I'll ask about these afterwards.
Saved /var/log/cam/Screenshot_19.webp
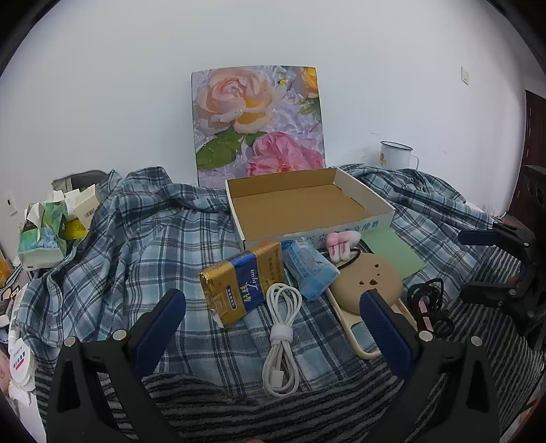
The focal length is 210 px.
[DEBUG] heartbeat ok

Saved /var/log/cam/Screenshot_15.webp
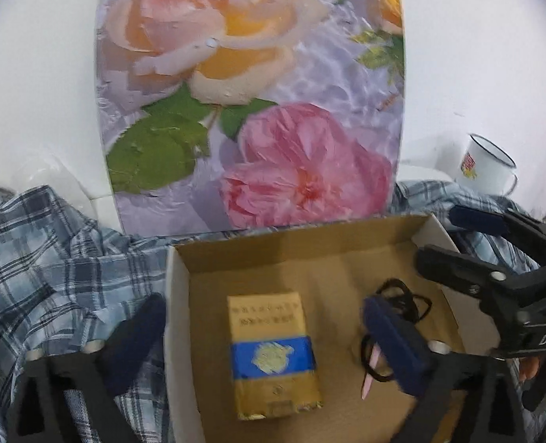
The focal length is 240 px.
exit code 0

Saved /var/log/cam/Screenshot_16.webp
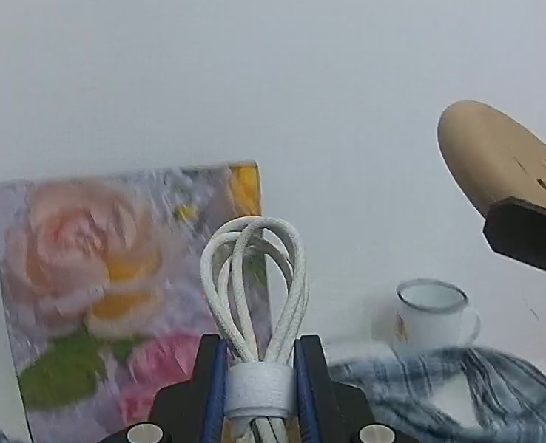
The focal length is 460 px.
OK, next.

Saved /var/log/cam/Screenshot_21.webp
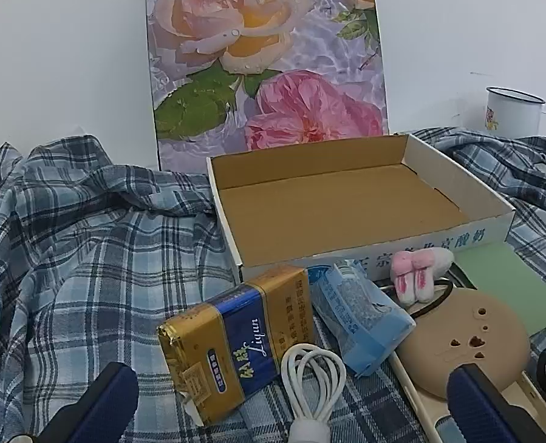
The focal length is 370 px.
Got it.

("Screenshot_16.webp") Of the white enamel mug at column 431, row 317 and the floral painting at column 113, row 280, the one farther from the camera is the white enamel mug.
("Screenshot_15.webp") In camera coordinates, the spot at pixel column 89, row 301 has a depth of 14 centimetres.
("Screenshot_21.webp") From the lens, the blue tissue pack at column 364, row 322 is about 19 centimetres away.
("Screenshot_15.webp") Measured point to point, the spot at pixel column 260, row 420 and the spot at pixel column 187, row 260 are 13 centimetres apart.
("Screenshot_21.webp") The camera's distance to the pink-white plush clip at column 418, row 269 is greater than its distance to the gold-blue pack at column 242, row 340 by 4 centimetres.
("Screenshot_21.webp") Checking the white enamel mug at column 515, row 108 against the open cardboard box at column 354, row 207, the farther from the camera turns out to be the white enamel mug.
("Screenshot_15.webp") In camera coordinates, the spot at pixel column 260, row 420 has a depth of 12 centimetres.
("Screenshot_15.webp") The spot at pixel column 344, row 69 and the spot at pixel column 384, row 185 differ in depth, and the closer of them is the spot at pixel column 344, row 69.
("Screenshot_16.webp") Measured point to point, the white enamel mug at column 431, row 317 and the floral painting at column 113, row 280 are 41 centimetres apart.
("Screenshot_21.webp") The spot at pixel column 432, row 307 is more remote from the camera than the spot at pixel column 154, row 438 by 4 centimetres.
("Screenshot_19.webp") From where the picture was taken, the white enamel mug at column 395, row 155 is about 49 centimetres away.
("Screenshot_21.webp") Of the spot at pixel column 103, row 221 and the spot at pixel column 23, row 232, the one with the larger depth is the spot at pixel column 103, row 221.
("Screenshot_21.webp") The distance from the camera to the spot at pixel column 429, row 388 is 17 centimetres.
